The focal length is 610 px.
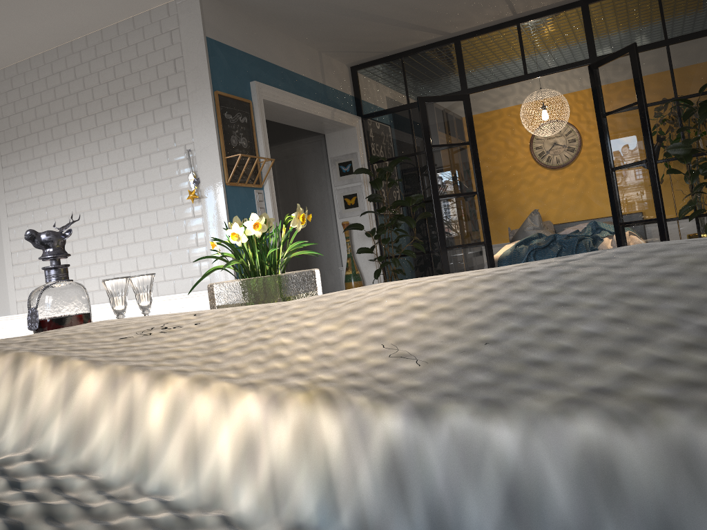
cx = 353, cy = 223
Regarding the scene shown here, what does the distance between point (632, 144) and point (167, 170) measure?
14.1 feet

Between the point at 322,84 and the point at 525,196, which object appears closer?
the point at 322,84

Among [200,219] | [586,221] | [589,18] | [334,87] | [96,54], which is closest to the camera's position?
[200,219]

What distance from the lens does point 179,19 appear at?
5001 millimetres

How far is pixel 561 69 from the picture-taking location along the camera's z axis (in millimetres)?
6373

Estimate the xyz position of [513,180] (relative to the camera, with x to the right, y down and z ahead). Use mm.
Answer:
(2415, -647, 9229)

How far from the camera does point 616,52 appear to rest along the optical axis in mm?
5889

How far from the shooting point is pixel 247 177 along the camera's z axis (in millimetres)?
5143

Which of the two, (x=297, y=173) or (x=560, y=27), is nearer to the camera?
(x=560, y=27)

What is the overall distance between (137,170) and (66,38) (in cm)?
144

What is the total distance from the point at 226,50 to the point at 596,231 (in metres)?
4.68

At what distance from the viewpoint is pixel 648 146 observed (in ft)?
18.6

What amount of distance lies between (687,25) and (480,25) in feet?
6.55

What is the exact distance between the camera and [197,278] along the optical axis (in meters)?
4.95

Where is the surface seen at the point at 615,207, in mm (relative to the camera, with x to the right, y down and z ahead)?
(2633, -160, 6137)

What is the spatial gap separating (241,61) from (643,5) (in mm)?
3980

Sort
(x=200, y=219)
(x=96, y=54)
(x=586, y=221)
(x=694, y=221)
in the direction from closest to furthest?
(x=200, y=219)
(x=96, y=54)
(x=694, y=221)
(x=586, y=221)

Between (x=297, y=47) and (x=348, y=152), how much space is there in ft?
4.89

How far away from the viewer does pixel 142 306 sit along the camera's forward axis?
1846 millimetres

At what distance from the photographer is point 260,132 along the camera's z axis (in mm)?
5360

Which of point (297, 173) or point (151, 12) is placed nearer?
point (151, 12)

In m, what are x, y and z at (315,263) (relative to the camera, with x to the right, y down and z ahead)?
(-0.50, 0.52, 7.94)

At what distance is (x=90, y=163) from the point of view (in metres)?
5.46
